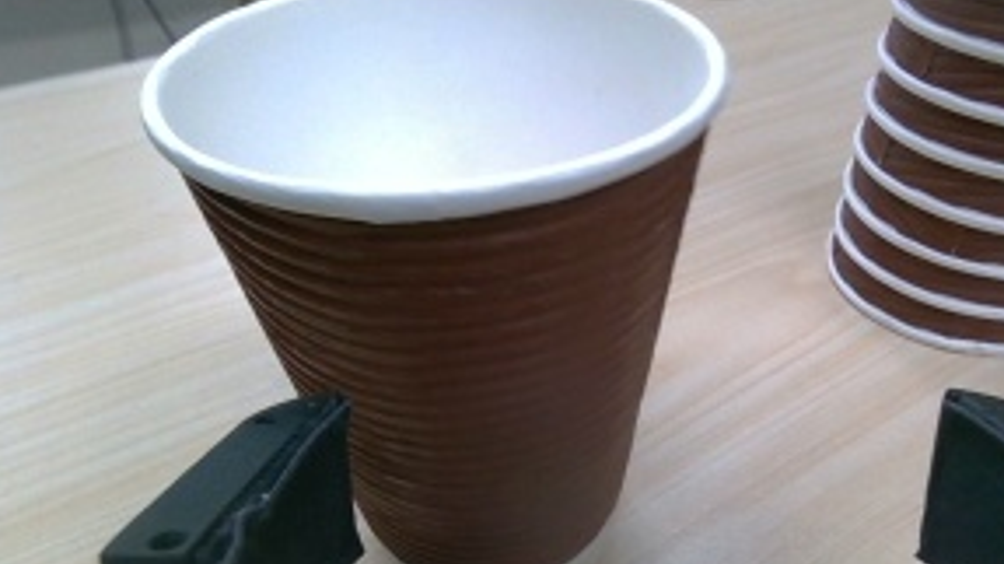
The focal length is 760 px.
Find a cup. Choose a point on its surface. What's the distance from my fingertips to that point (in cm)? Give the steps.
Where the fingertips would meet: pixel (628, 436), depth ≈ 11.4 cm
Cup: pixel (425, 127), depth ≈ 16.1 cm
Forward = object depth - fingertip depth = 16.1 - 11.4 = 4.7 cm
Right of the fingertips ≈ -3.9 cm
Down from the fingertips ≈ -6.2 cm
Straight-line distance = √(forward² + right² + down²) = √(4.7² + (-3.9)² + (-6.2)²) = 8.7 cm
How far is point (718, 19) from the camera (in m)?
0.453
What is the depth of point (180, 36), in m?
1.352
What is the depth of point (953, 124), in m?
0.197
